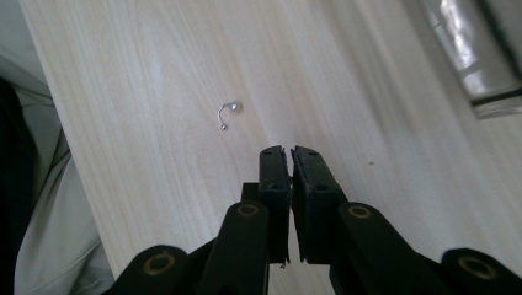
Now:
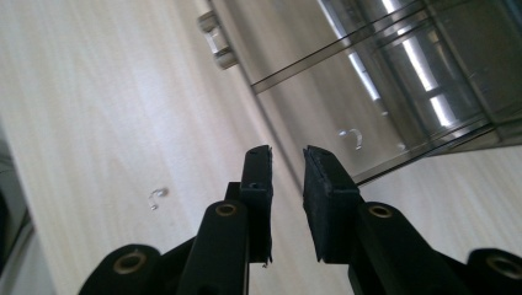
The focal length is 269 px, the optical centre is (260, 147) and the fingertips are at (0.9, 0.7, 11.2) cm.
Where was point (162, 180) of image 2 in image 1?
[234, 92]
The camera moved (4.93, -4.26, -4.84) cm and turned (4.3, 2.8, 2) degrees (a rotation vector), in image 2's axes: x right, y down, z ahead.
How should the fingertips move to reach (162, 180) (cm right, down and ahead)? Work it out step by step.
In image 1: (234, 92)
Lens distortion: small
With the camera's turn undone = (234, 92) rotated by (-4.3, -2.8, -2) degrees = (220, 114)
Shift in y = 114 - 180 = -66 px
Pixels from centre = 114 - 147 = -33 px
Depth = (focal length * move down - pixels from centre * move ahead) / shift = (269 * (-4.26) - (-33) * (-4.84)) / (-66) = (-1145.94 - 159.72) / (-66) = -1305.66 / (-66) = 19.8 cm
Right of the camera = (x - centre x) * depth / focal length = (162 - 260) * 19.8 / 269 = -7.2 cm
Down from the camera = (y - centre y) * depth / focal length = (180 - 147) * 19.8 / 269 = 2.4 cm
Offset = (right, down, depth) - fingertips = (-7.2, 2.4, 19.8) - (0.9, 0.7, 11.2) = (-8.1, 1.7, 8.6) cm
Would closing now pinch that exact spot? no
